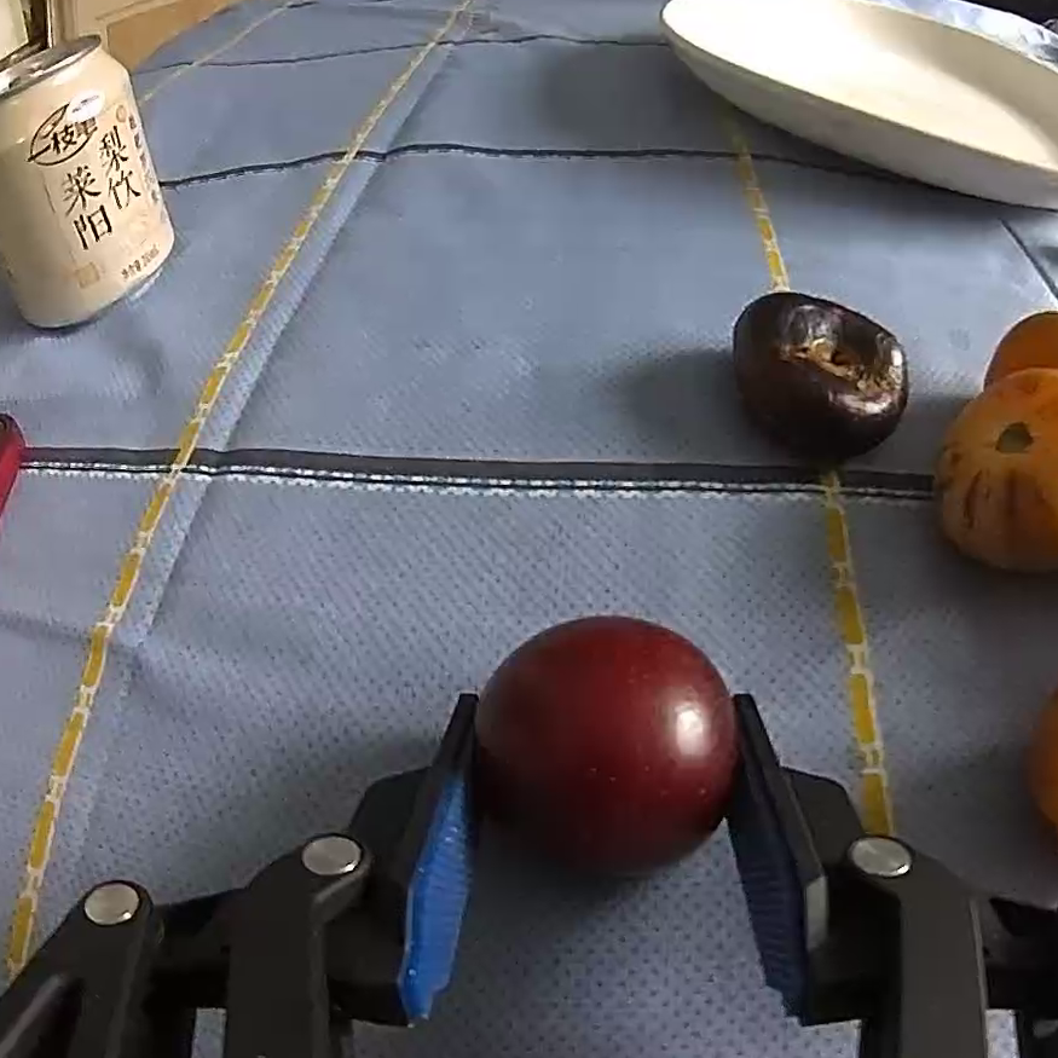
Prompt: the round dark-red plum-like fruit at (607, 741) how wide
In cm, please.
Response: Around 3.7 centimetres.

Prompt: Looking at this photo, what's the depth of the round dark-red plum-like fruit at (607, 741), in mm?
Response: Around 94 millimetres.

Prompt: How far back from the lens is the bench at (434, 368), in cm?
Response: Around 18.6 centimetres.

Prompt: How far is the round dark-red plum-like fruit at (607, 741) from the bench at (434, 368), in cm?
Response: Around 12.3 centimetres.

